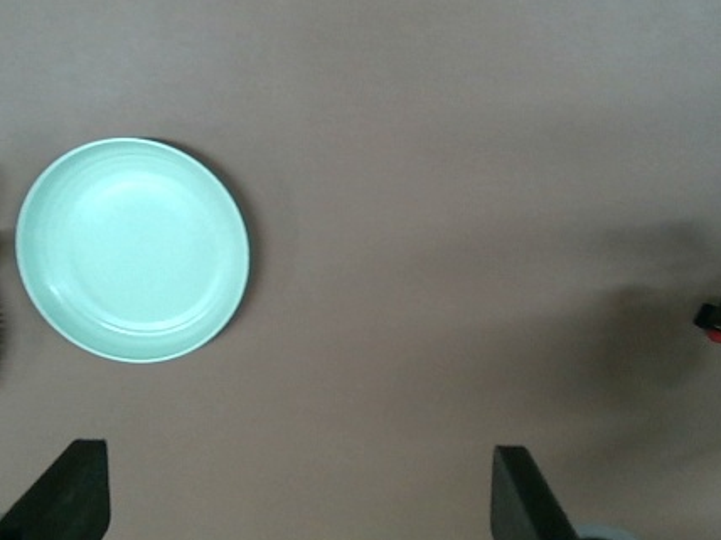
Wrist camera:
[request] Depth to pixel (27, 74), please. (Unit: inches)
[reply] 21 in
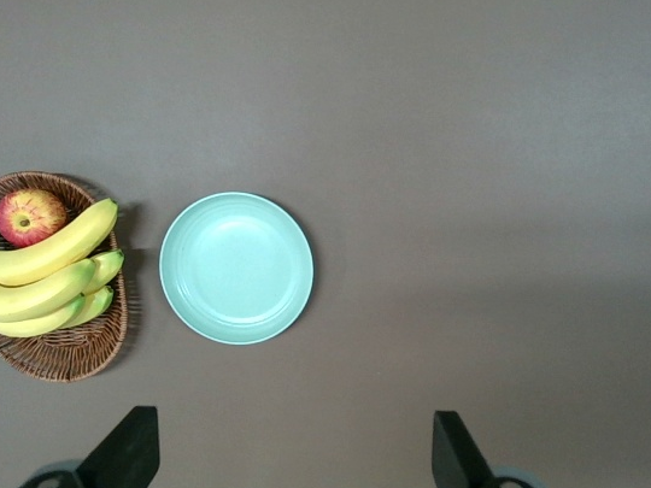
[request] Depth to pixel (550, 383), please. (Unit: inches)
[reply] 25 in
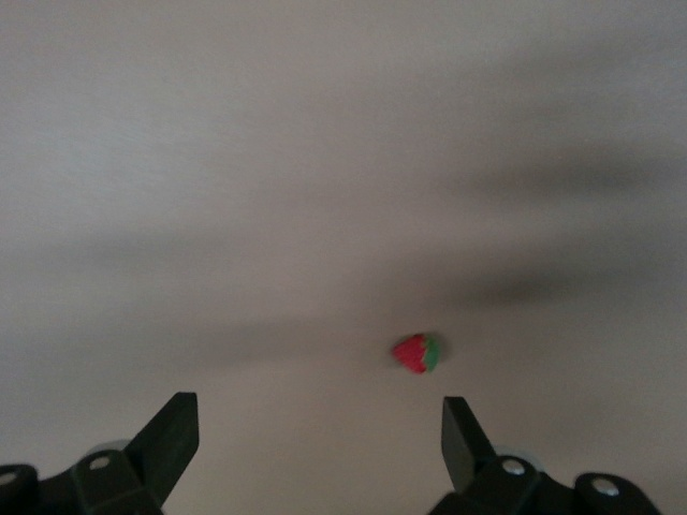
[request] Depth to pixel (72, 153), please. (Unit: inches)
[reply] 13 in
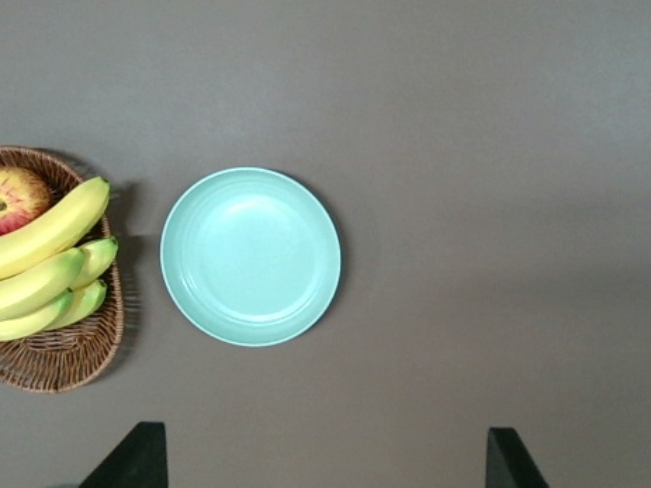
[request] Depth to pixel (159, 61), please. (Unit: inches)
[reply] 24 in
